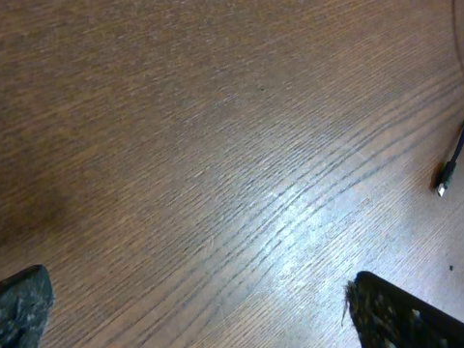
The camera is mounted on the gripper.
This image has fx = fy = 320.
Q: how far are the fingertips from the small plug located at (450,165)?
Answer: about 23.7 cm
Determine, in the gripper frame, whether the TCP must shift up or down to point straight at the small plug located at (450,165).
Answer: down
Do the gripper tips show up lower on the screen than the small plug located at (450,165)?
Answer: yes
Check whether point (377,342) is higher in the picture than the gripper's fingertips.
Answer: no
